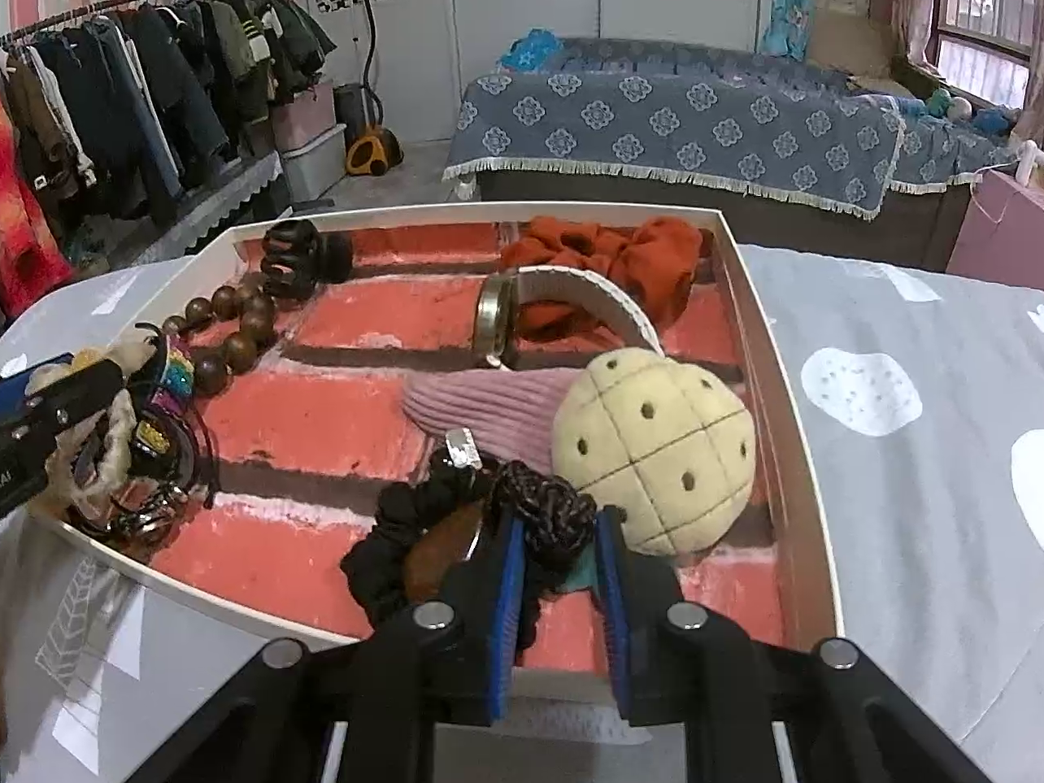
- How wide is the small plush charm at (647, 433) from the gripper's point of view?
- I'd say 61mm.
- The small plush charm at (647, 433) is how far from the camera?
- I'd say 130mm.
